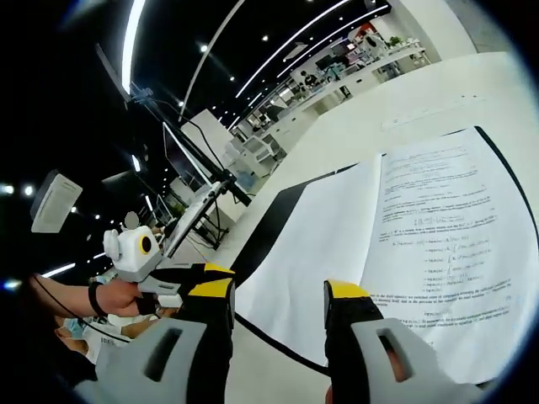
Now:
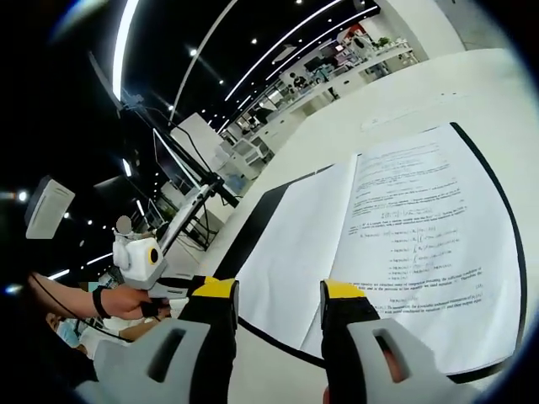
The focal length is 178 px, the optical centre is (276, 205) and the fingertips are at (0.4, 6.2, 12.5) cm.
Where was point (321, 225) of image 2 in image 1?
[347, 230]
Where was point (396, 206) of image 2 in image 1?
[428, 212]
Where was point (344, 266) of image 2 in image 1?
[376, 276]
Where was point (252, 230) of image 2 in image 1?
[267, 231]
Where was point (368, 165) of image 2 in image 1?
[395, 167]
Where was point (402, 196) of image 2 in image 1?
[434, 202]
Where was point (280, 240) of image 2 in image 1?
[299, 244]
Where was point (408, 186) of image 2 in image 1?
[438, 191]
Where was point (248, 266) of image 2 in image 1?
[263, 271]
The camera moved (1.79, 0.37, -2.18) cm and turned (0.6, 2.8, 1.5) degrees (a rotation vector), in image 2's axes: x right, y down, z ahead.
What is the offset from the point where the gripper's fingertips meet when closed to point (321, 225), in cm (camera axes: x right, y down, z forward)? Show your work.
Same point in image 1: (347, 230)
Lens distortion: too large to triangulate
Depth by eye: about 22.9 cm
Right of the camera: about 6.0 cm
Down from the camera: about 2.6 cm
From the fingertips = (right, down, depth) - fingertips = (6.0, 2.6, 22.9) - (0.4, 6.2, 12.5) = (5.6, -3.6, 10.4) cm
Would closing now pinch that exact spot? no
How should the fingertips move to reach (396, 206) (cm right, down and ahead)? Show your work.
Same point in image 1: (428, 212)
Lens distortion: too large to triangulate
Depth by eye: about 15.8 cm
Right of the camera: about 12.7 cm
Down from the camera: about 0.1 cm
From the fingertips = (right, down, depth) - fingertips = (12.7, 0.1, 15.8) - (0.4, 6.2, 12.5) = (12.3, -6.1, 3.3) cm
Would closing now pinch that exact spot? no
